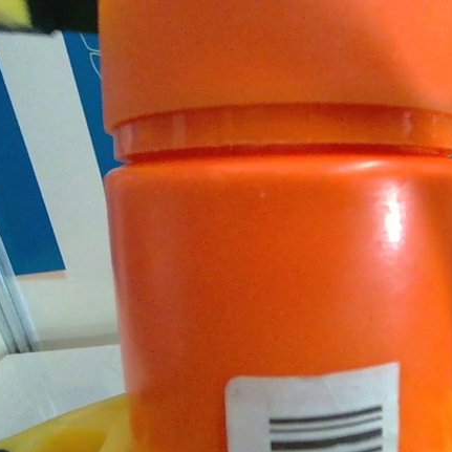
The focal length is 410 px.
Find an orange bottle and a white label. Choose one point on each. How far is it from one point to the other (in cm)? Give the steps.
Orange bottle: at (289, 198), depth ≈ 4.6 cm
White label: at (313, 439), depth ≈ 5.1 cm
Offset in the image plane ≈ 2.9 cm
Depth offset = 5.1 - 4.6 = 0.5 cm
Distance = sqrt(offset in the image plane^2 + depth offset^2) = sqrt(2.9^2 + 0.5^2) = 2.9 cm
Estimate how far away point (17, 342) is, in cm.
75.3
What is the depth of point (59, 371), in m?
0.648
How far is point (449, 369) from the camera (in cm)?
5.8
